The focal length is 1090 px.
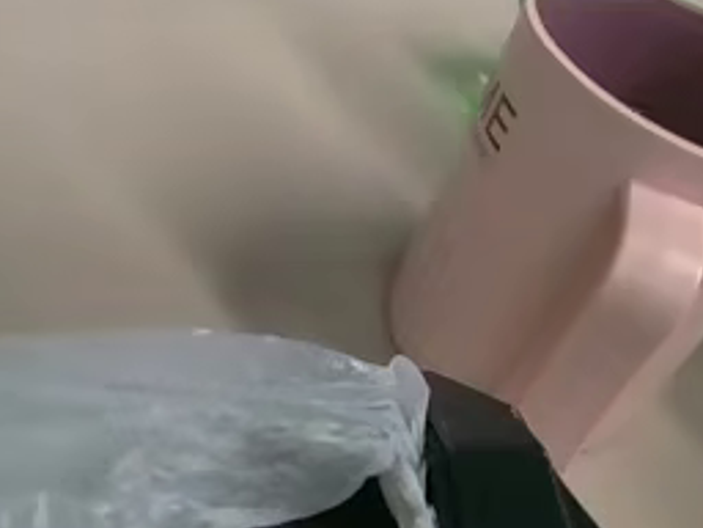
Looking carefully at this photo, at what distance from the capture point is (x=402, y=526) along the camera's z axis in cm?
6.8

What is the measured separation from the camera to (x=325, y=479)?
7.0cm

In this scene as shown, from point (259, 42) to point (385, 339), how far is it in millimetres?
136

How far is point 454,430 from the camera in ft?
0.250

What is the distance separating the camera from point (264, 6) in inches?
15.11

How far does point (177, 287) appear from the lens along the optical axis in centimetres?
25.9

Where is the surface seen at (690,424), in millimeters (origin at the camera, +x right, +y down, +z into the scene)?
(88, 42, 286)

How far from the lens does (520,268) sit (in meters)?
0.231

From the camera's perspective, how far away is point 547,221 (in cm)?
22.3

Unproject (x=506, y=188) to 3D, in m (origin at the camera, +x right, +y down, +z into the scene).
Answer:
(0.032, -0.015, 0.230)

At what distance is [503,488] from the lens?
7.1cm

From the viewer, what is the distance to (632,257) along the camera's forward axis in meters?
0.201

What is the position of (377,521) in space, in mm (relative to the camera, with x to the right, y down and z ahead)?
(2, 16, 69)
